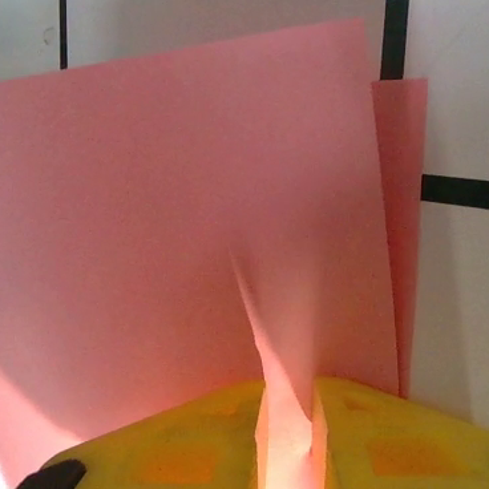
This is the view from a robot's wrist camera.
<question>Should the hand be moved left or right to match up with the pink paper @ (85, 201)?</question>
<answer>left</answer>
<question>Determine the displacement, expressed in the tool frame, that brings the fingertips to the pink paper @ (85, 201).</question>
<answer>left: 4.3 cm, up: 2.5 cm, forward: 3.3 cm</answer>
